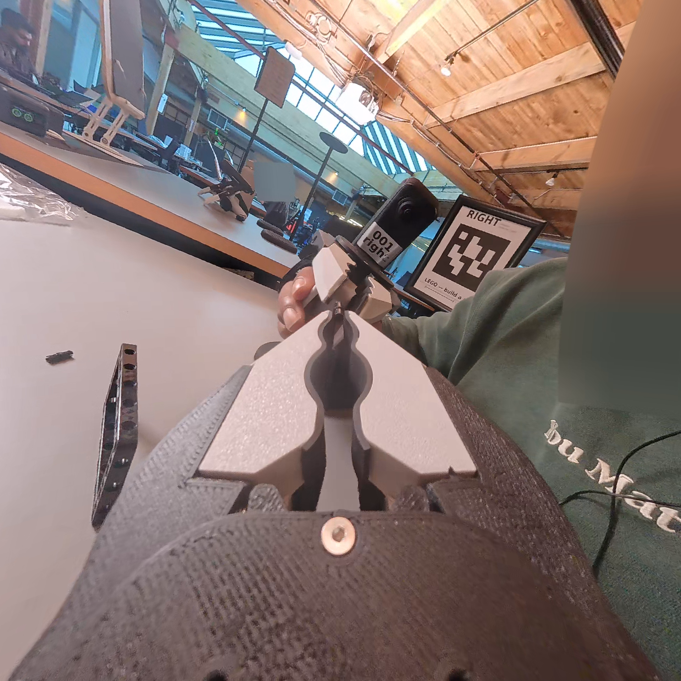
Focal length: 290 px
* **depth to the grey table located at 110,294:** 13 inches
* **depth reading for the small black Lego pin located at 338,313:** 5 inches
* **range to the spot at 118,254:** 17 inches
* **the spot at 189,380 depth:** 11 inches
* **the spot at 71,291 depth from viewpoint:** 12 inches
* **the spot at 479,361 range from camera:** 14 inches
